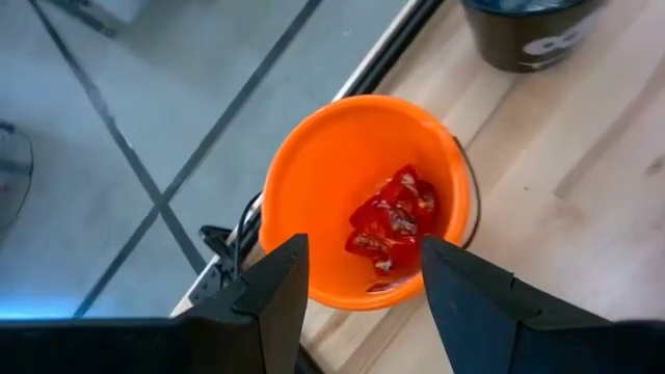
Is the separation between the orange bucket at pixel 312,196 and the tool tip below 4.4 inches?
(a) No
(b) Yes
a
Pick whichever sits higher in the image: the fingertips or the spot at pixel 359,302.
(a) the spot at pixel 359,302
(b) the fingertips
b
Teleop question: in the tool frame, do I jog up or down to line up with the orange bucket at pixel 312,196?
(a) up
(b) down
b
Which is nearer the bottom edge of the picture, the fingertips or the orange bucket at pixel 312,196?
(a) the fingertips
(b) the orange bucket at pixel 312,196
a
